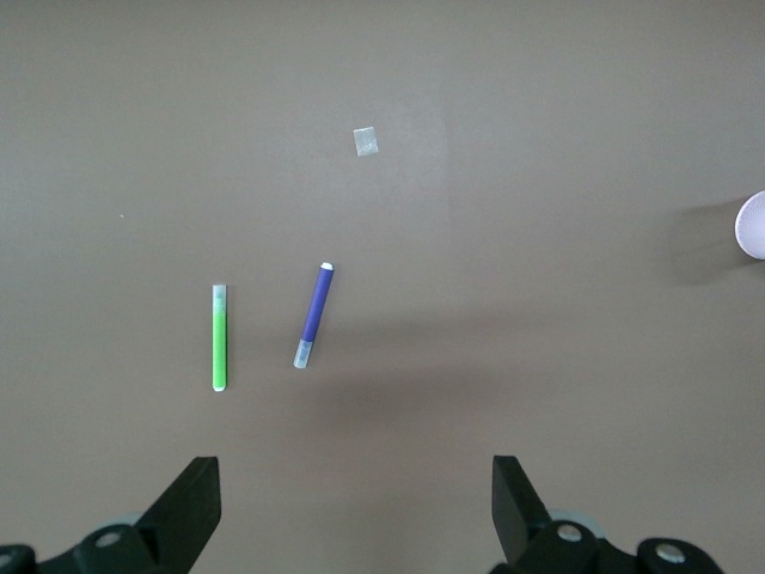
[INFO] distance from fingertips to the purple pen located at x=314, y=316: 40 centimetres
